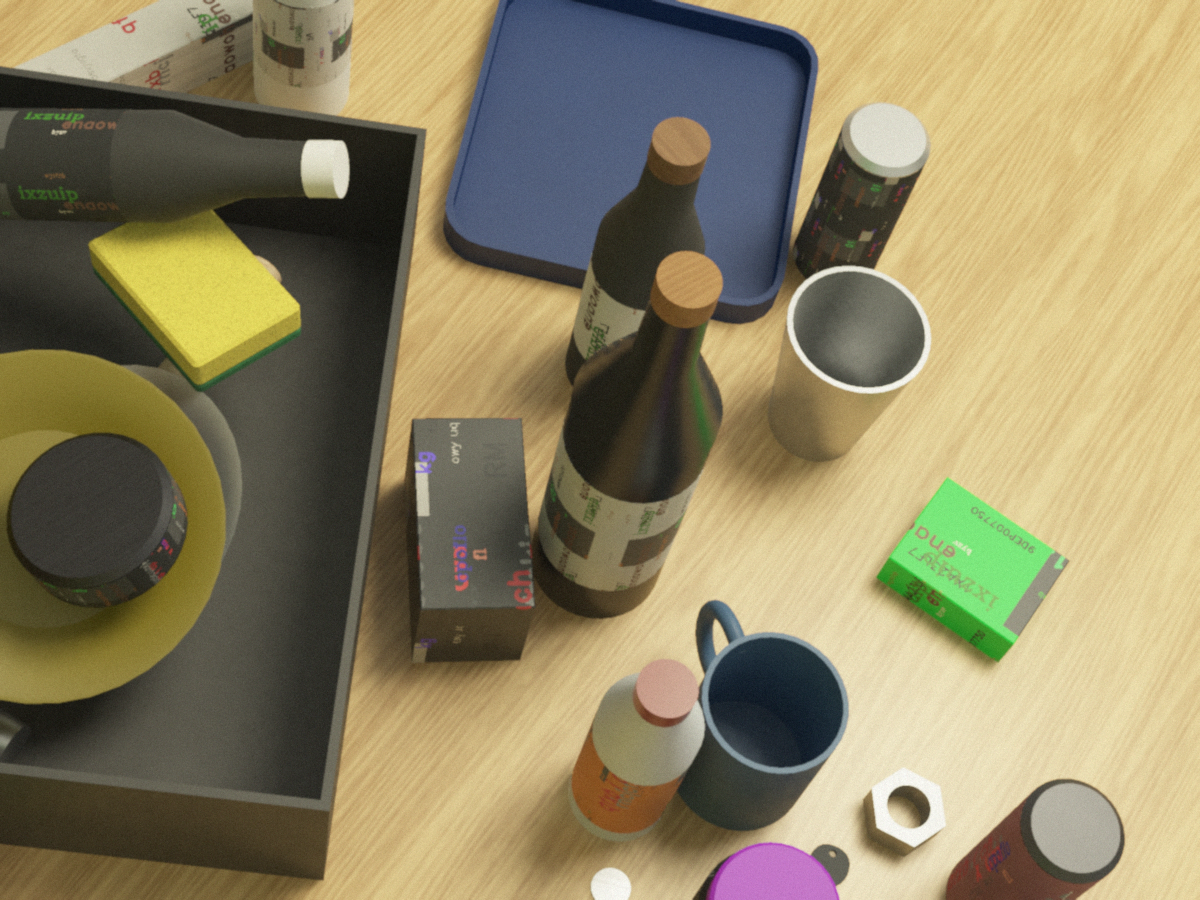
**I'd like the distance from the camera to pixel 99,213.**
Around 108.2 centimetres

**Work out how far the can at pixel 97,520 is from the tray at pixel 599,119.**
Around 46.6 centimetres

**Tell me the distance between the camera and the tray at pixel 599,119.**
Around 131.4 centimetres

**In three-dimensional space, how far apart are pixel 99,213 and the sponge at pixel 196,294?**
Around 6.7 centimetres

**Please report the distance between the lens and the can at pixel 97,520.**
Around 100.8 centimetres

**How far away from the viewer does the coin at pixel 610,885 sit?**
Around 108.3 centimetres

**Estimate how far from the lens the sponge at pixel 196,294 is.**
Around 108.3 centimetres

